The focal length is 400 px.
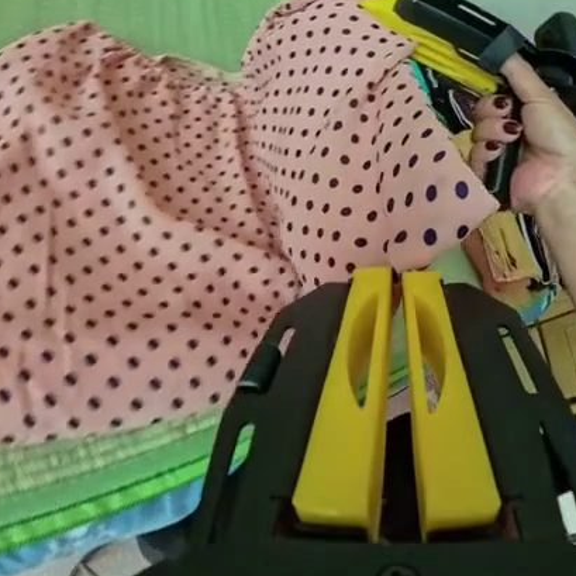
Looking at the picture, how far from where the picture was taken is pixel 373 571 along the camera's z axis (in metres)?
0.048

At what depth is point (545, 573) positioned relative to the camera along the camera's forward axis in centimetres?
3.9

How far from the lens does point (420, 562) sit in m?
0.047

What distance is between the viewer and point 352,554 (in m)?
0.051

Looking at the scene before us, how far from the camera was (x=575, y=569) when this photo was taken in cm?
3.8

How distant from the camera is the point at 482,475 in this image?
0.201ft

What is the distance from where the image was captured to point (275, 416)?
8.1 cm

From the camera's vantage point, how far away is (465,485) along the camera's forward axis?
0.200 ft

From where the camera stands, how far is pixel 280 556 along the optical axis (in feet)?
0.173

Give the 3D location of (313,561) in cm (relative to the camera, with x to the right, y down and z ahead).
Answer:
(0.1, 4.0, 5.1)
